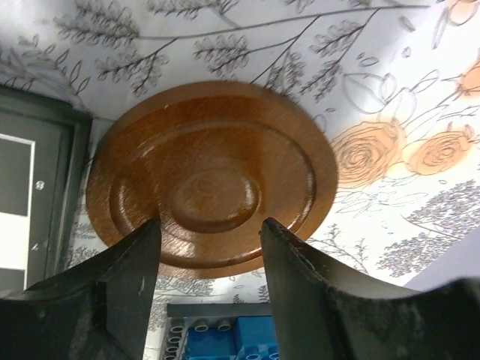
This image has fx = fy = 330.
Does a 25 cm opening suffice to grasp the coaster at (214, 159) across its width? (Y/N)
Y
